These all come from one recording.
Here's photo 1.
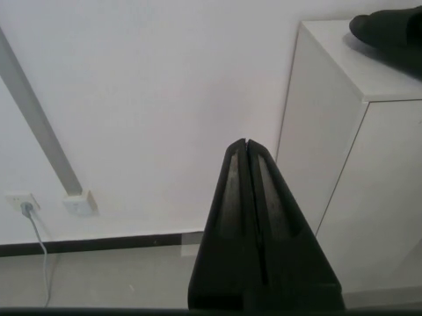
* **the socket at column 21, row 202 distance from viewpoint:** 82.2 cm.
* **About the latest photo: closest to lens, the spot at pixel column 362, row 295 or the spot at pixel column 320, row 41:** The spot at pixel column 320, row 41.
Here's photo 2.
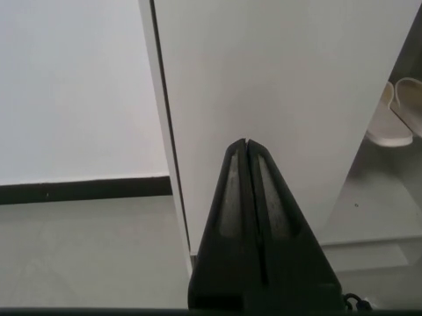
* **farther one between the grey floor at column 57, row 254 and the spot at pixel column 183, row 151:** The grey floor at column 57, row 254.
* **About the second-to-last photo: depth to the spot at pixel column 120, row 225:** 91.2 cm.
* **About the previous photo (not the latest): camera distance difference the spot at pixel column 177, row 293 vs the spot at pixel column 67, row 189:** 12.0 cm.
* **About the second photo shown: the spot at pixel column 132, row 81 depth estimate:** 57.1 cm.
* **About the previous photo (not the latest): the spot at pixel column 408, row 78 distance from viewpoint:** 34.4 cm.
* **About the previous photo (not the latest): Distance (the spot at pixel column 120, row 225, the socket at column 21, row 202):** 27.5 cm.
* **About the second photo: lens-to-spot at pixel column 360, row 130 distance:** 33.9 cm.
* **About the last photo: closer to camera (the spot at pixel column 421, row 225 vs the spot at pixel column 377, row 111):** The spot at pixel column 377, row 111.
